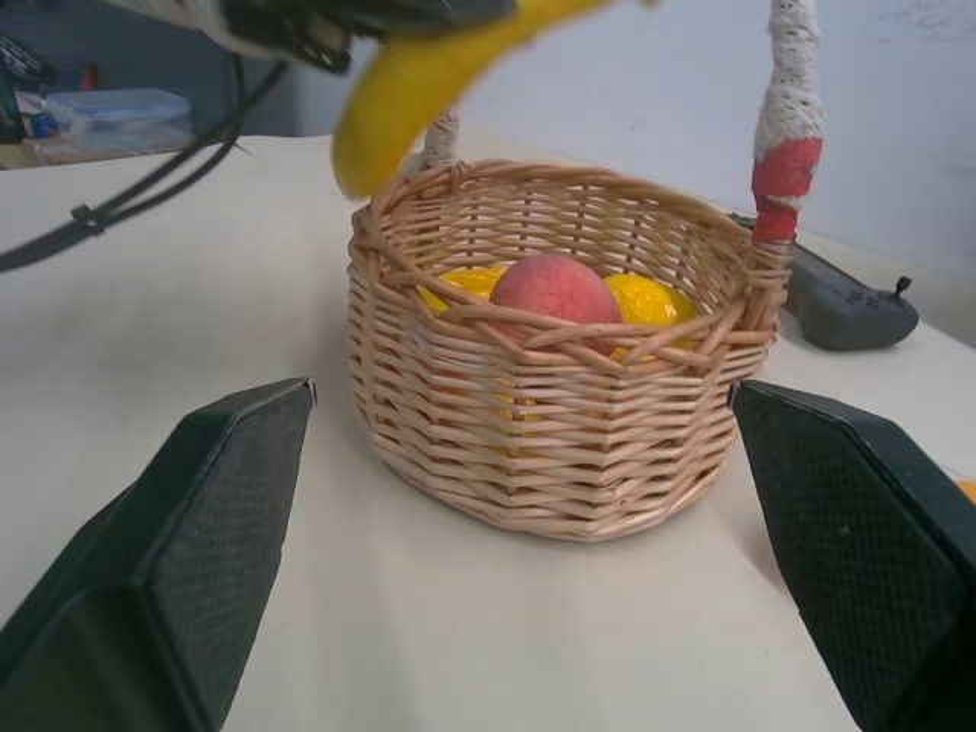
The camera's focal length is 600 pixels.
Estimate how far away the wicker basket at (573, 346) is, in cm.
24.5
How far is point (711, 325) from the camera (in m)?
0.218
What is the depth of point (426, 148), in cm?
33.4
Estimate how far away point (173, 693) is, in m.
0.059
